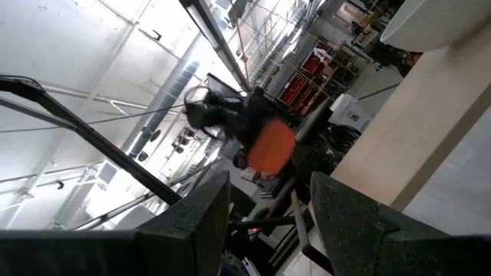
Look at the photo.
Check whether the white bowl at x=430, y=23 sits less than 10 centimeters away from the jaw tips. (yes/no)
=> no
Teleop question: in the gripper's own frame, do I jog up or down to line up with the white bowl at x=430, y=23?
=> up
